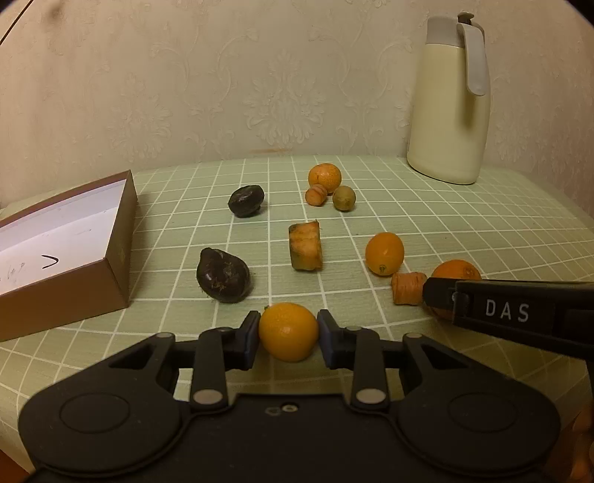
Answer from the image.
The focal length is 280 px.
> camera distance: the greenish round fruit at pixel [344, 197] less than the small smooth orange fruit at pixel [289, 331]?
No
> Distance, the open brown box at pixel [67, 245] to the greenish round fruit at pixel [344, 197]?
About 32.3 cm
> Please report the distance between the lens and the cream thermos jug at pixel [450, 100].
About 29.3 cm
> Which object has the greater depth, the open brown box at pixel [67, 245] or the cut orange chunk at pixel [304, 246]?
The open brown box
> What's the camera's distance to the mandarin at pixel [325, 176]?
About 29.9 cm
